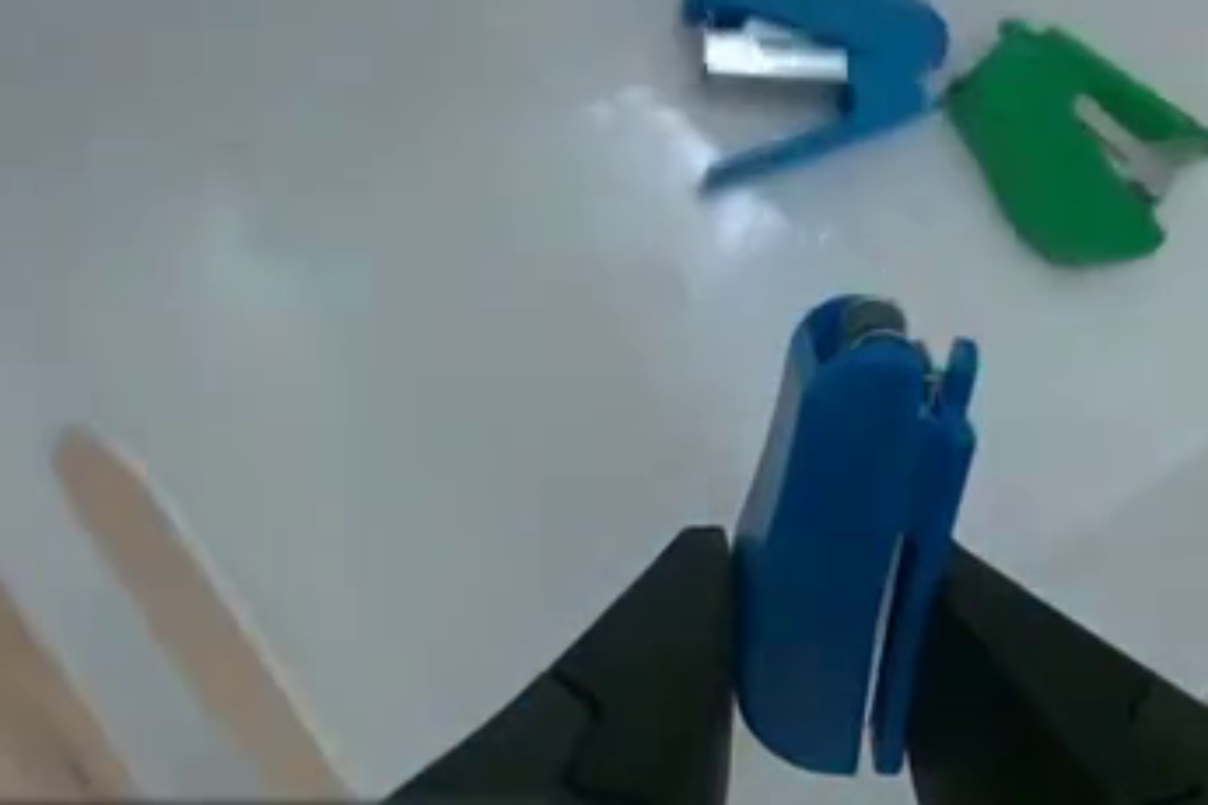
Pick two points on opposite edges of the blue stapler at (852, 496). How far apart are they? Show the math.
True size ~ 3.9 cm
Endpoints: (793, 762), (895, 308)
Size in pixels = sqrt((895 - 793)**2 + (762 - 308)**2) = 465 px
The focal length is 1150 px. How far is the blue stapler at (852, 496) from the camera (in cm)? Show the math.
Distance = focal length * true size / size in pixels = 1150 * 3.9 / 465 = 9.6 cm
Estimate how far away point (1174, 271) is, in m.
0.19
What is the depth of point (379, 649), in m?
0.18
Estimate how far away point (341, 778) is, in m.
0.18
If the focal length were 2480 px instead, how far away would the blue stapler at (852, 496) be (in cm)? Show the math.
Distance = focal length * true size / size in pixels = 2480 * 3.9 / 465 = 20.8 cm
